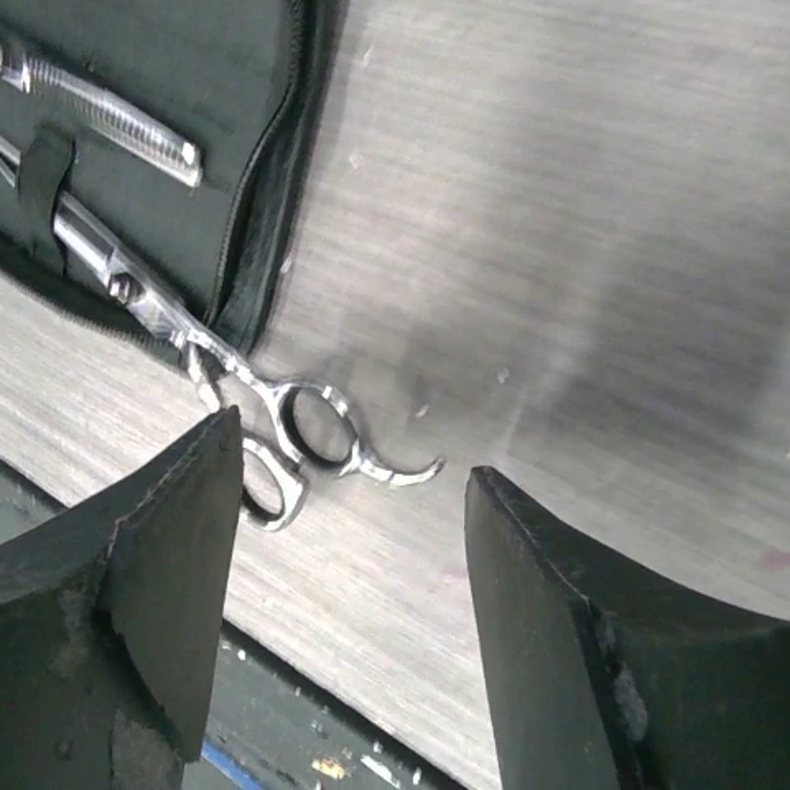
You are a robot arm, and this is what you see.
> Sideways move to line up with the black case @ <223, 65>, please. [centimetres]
2.8cm left
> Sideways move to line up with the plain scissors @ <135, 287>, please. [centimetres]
5.7cm left
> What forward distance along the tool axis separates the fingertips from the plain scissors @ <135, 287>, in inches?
2.4in
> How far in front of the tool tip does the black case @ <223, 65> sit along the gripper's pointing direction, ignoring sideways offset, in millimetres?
75mm
